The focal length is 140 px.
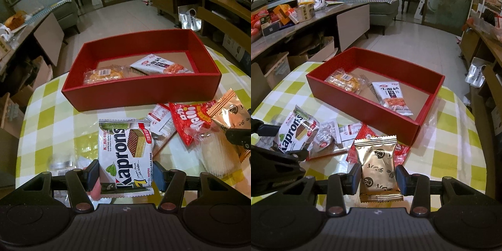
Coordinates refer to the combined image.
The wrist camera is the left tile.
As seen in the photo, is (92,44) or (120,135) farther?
(92,44)

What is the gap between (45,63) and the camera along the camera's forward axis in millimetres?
643

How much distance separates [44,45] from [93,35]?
59.6 cm

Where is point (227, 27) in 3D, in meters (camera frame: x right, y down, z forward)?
(0.385, -0.380, 0.346)

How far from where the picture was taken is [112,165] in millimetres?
140

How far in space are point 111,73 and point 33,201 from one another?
0.905 ft

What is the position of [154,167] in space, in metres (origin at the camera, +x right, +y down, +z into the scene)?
(0.028, 0.040, 0.133)

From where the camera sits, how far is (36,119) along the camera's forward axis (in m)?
0.324

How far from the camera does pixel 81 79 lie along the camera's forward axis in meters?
0.300

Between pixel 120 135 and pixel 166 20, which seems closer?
pixel 120 135

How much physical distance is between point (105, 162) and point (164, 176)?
63mm

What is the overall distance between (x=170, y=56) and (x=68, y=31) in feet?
4.713

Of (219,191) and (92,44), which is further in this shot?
(92,44)

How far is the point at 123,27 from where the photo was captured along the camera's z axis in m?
1.033

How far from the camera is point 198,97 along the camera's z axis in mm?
237

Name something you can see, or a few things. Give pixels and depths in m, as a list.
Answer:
- checked tabletop (36, 115): 0.330 m
- red box (140, 92): 0.240 m

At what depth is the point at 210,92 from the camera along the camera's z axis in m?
0.220

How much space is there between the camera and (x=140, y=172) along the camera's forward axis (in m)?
0.138
